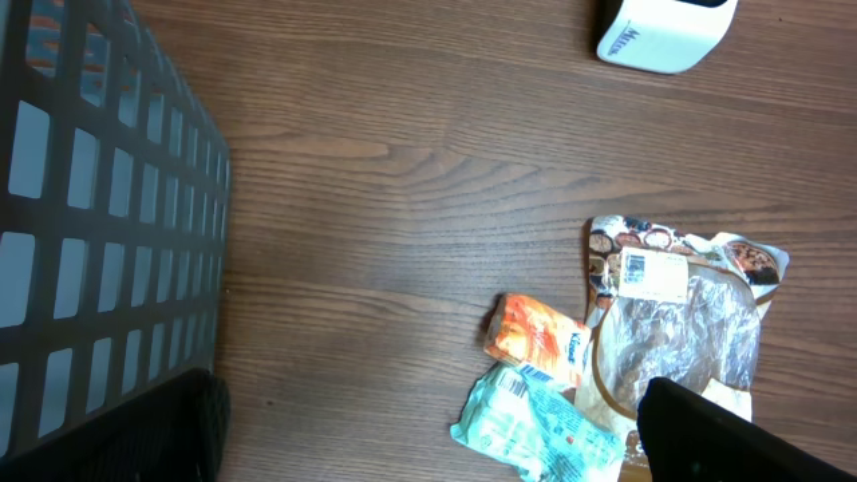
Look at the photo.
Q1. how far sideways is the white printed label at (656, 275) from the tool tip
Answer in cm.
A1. Right: 18 centimeters.

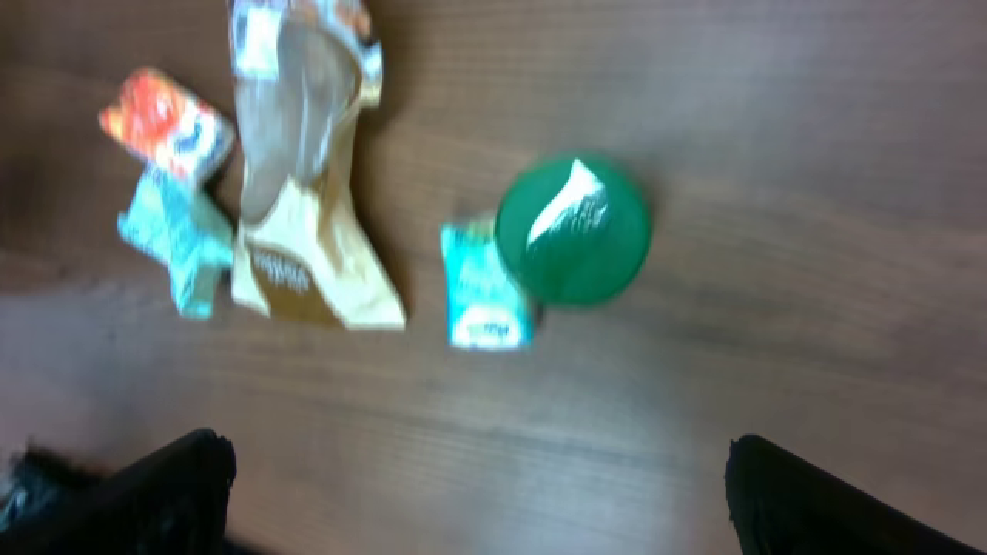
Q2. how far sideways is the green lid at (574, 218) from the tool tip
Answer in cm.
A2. Right: 3 centimeters.

